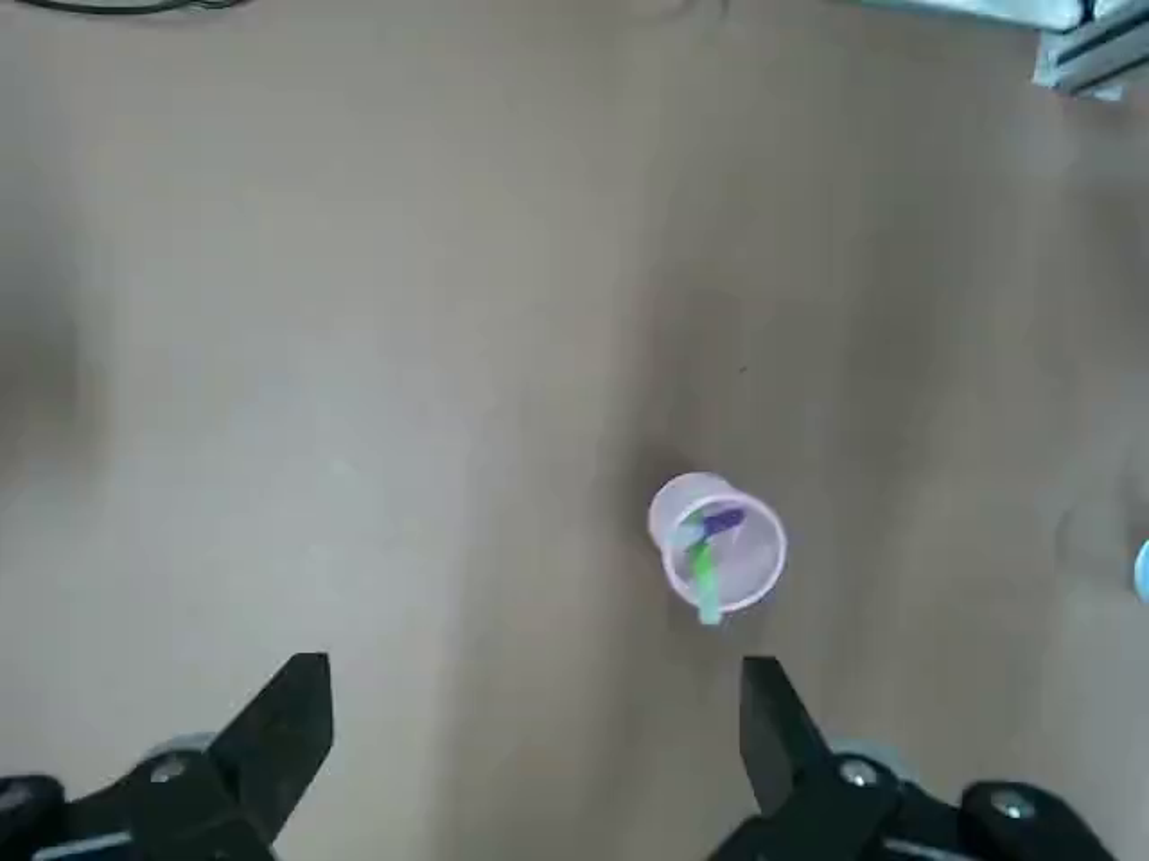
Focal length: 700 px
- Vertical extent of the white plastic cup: 9.3 cm
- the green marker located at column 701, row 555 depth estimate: 53.7 cm
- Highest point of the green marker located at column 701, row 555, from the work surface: 11.0 cm
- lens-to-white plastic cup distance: 55.3 cm
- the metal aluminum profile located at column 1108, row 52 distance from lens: 51.8 cm
